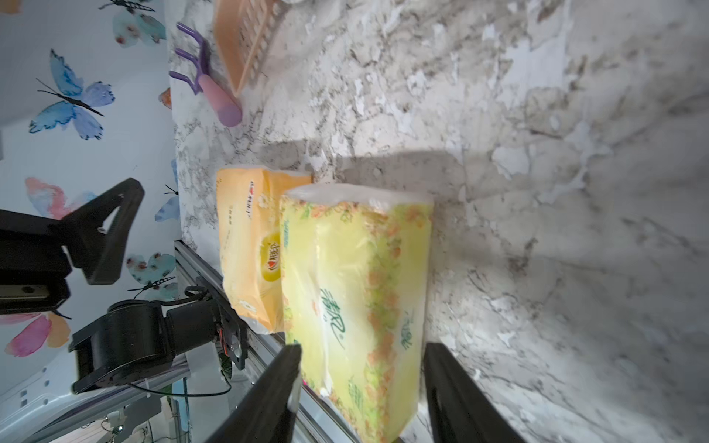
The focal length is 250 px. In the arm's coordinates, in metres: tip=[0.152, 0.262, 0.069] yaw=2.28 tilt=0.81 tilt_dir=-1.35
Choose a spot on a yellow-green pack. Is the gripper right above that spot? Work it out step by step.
Yellow-green pack: pixel (357, 283)
Going straight down, the gripper lands at: (396, 333)
Error right in the image ≈ -0.015 m
Error up in the image ≈ 0.021 m
Image right, in the arm's axes = (cos(yaw), sin(yaw)) = (cos(2.28), sin(2.28)) = (-0.651, 0.759)
Image up, in the arm's axes = (-sin(yaw), cos(yaw)) = (-0.759, -0.651)
Move = error right × image right + error up × image up = -0.015 × (-0.651, 0.759) + 0.021 × (-0.759, -0.651) = (-0.006, -0.025) m
Goal = tip + move = (0.152, 0.262) + (-0.006, -0.025) = (0.146, 0.237) m
Distance to move = √((-0.006)² + (-0.025)²) = 0.026 m
Lined up (within 0.02 m)? 0.026 ≥ 0.02, so no
